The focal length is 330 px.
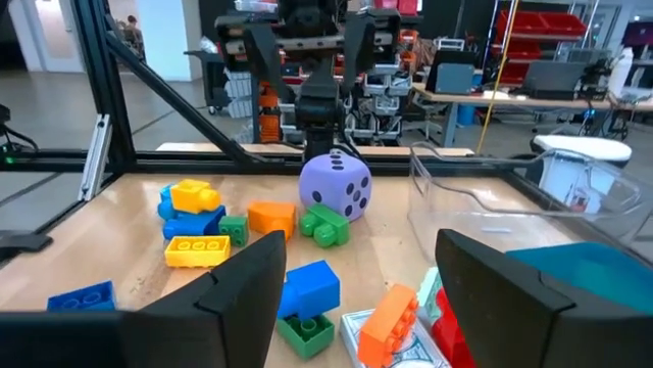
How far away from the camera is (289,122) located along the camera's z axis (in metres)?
2.270

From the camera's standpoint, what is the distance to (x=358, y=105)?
87.19 inches

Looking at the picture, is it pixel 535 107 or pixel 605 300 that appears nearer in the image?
pixel 605 300

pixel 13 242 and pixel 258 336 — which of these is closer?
pixel 258 336

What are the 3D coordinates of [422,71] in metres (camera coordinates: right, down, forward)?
(0.702, -0.854, 2.446)

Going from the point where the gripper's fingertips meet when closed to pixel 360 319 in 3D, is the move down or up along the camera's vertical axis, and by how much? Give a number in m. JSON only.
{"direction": "down", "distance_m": 0.099}

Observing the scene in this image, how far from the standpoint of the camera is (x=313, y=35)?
1.100 feet

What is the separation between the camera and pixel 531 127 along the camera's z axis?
4.320 meters

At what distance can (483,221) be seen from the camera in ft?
1.162

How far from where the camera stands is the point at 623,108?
213.0 cm

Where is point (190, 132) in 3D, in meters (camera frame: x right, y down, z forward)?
(-1.415, -0.547, 3.362)

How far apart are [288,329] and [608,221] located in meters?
0.373

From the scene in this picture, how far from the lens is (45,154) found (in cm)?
60.9

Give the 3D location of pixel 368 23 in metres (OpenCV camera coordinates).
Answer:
(0.038, -0.153, 0.308)

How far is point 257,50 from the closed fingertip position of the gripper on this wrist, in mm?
259

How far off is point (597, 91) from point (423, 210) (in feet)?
8.608

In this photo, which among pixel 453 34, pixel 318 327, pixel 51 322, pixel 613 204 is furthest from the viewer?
pixel 453 34

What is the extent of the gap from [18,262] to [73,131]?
130.09 inches

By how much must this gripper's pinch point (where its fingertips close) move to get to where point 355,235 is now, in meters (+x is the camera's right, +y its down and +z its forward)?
(0.026, 0.048, 0.335)

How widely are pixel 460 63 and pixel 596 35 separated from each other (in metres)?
3.887

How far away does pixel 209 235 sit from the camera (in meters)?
0.398

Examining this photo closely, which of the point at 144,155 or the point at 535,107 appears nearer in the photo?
the point at 144,155

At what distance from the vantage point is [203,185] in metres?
0.421

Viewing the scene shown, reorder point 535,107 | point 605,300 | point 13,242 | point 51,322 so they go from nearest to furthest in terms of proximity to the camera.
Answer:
1. point 51,322
2. point 605,300
3. point 13,242
4. point 535,107

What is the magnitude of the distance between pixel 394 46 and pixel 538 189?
1.292 feet

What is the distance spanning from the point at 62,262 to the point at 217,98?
11.997 ft

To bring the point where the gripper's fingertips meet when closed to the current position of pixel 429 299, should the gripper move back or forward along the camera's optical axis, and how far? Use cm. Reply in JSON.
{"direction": "forward", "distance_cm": 19.4}
